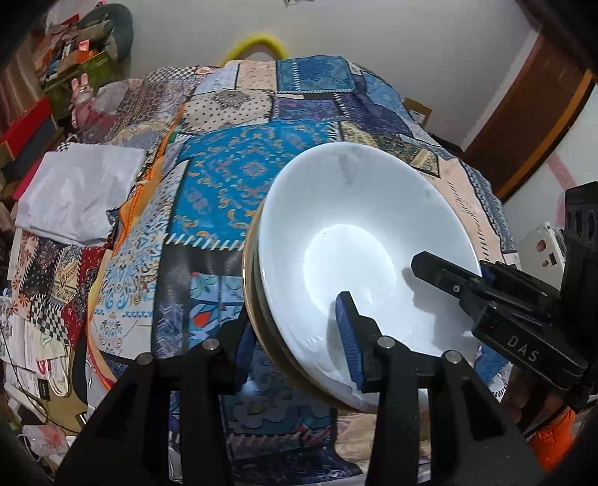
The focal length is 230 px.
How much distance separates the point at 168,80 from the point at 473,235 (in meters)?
1.078

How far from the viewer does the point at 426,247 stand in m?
0.149

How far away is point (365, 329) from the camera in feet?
0.286

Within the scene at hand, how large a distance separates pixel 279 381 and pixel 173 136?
0.529 metres

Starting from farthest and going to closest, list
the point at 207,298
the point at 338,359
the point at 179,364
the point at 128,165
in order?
the point at 128,165, the point at 207,298, the point at 338,359, the point at 179,364

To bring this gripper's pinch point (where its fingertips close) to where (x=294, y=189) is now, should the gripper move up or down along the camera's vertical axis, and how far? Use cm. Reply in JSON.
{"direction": "up", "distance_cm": 6.2}

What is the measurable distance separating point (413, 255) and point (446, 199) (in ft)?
1.044

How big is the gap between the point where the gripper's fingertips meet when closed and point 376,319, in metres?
0.051

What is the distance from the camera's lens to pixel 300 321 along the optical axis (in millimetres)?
111

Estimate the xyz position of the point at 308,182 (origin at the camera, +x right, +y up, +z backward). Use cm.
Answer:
(0.4, 3.2, -12.2)

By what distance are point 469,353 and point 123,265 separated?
1.102ft

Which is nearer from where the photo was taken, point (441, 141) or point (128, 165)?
point (128, 165)

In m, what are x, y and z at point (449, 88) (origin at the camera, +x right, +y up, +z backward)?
(1.271, 1.306, -1.312)

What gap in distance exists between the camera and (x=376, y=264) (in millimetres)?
150

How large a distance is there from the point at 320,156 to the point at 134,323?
0.727 feet

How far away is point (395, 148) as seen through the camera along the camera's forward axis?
1.275 feet

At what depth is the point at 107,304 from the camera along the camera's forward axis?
18.7 centimetres

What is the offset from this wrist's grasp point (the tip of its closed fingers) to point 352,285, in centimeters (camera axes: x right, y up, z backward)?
(3.3, 0.8, -0.8)

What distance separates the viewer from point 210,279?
0.709 ft

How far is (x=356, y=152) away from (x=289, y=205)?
0.181ft

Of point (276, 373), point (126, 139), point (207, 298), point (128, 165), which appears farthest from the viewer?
point (126, 139)

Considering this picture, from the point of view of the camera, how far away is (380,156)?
0.135m

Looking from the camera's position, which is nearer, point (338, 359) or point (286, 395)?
point (338, 359)

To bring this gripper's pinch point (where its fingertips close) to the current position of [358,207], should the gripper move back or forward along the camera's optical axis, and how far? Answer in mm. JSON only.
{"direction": "forward", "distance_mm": 21}

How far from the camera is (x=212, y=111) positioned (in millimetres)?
474

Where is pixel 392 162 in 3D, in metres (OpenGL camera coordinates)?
(0.061, 0.053, -0.137)

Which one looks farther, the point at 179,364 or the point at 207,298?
the point at 207,298
